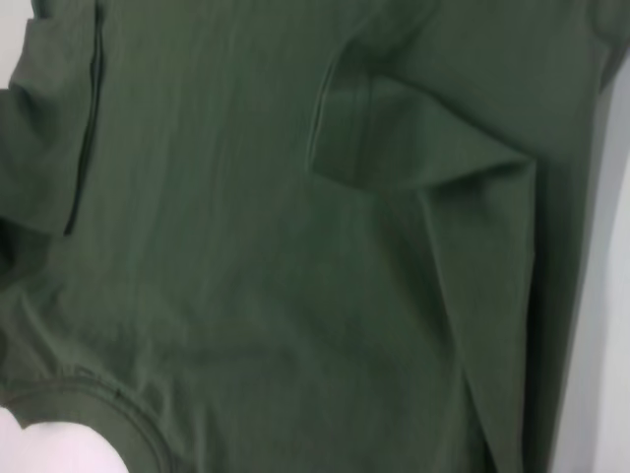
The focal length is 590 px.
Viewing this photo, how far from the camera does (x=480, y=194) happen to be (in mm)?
242

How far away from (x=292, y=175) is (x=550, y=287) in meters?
0.14

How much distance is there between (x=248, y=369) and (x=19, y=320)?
0.702 feet

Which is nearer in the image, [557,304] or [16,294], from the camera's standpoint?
[557,304]

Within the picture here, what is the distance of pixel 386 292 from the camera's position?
0.853 feet

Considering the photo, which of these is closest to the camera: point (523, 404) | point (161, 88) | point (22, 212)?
point (523, 404)

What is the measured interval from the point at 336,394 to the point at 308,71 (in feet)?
0.55

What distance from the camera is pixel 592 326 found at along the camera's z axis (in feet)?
0.70

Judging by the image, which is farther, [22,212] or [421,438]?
[22,212]

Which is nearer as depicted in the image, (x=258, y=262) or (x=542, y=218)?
(x=542, y=218)

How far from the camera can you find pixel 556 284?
0.725 feet

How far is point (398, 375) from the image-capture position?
9.77 inches

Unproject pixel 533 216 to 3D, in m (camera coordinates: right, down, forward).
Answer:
(0.080, -0.008, 0.227)

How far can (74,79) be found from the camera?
18.02 inches

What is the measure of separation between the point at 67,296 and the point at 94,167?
0.09 m

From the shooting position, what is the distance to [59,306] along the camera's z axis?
398 millimetres

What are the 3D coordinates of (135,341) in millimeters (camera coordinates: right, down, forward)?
(-108, 60, 349)

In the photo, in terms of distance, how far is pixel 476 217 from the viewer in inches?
9.48

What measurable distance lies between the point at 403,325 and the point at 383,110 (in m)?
0.10

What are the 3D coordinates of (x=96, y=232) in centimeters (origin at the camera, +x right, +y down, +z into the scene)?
(-14.8, -0.4, 39.8)

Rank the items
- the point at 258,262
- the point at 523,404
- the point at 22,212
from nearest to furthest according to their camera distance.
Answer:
1. the point at 523,404
2. the point at 258,262
3. the point at 22,212

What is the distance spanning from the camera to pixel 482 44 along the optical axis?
26.0 centimetres

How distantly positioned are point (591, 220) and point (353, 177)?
0.10 meters
